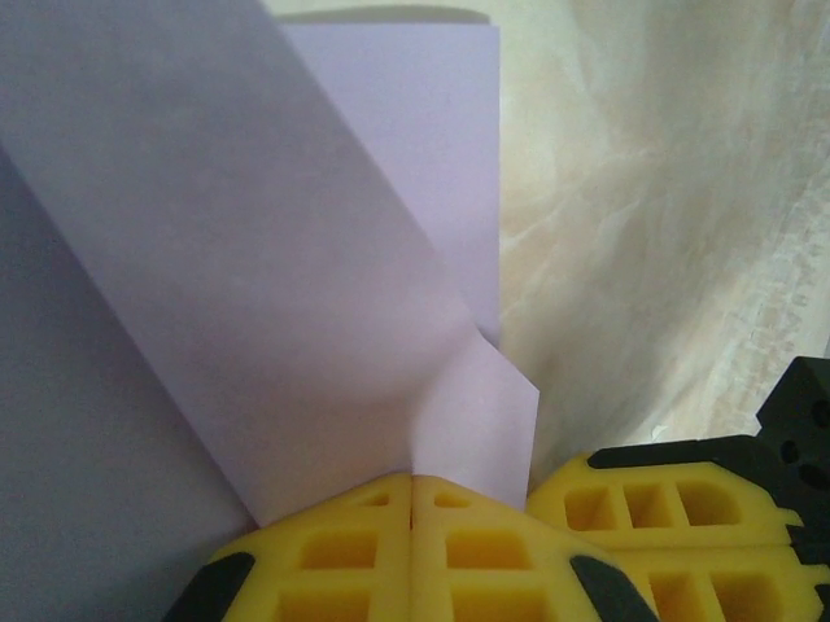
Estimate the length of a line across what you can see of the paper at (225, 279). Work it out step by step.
Actual span: about 3.8 cm
Endpoints: (136, 341), (380, 172)
Span in the image = sqrt((380 - 136)^2 + (341 - 172)^2) = 297 px
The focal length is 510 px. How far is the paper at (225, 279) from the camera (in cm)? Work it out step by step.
Distance = focal length * actual span / span in the image = 510 * 3.8 / 297 = 6.5 cm
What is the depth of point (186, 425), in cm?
6.2
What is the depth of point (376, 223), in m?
0.074
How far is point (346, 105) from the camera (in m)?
0.065
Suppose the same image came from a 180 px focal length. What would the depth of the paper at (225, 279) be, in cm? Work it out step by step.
Distance = focal length * actual span / span in the image = 180 * 3.8 / 297 = 2.3 cm
